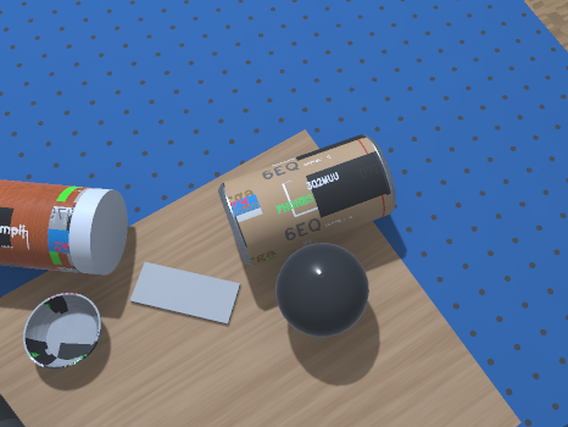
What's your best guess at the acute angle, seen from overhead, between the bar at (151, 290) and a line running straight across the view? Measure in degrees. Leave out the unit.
15
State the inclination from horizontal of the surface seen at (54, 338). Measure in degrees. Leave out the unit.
0
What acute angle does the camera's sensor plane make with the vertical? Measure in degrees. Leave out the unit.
66
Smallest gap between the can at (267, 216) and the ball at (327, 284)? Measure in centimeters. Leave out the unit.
0.5
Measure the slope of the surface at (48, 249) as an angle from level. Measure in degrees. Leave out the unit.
50
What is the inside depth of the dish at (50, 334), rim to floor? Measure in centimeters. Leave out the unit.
1.6
